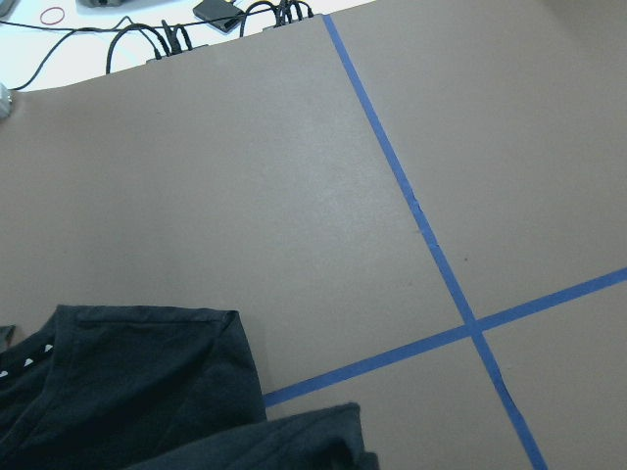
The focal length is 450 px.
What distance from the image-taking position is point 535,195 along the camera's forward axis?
0.422m

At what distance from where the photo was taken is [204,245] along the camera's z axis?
41.9 cm

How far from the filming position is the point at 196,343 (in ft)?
1.242

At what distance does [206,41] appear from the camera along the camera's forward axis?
0.668m

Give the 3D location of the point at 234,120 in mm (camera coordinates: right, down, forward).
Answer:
(-85, -120, 481)

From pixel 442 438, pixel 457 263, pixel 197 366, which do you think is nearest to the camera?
pixel 442 438

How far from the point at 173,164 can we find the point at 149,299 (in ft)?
0.467

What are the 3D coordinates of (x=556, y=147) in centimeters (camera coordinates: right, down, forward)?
(23.7, -8.5, 44.3)

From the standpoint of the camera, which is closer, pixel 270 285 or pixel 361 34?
pixel 270 285

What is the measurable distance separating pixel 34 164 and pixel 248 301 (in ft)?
0.915

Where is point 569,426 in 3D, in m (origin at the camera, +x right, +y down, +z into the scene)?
(0.190, 0.144, 0.337)

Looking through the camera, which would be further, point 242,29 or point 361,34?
point 242,29

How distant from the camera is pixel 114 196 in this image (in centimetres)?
44.8

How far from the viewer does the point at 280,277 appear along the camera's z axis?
40.1 cm

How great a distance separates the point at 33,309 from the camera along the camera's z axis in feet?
1.316

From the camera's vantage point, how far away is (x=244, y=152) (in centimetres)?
46.2

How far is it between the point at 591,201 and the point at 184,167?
15.35 inches

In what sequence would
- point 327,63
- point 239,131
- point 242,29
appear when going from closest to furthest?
point 239,131
point 327,63
point 242,29

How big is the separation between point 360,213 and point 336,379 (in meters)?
0.151

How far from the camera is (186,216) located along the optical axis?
433 millimetres

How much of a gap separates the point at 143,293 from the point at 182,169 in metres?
0.131

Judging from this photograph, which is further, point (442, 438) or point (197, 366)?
point (197, 366)

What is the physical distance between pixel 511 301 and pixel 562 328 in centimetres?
4.4
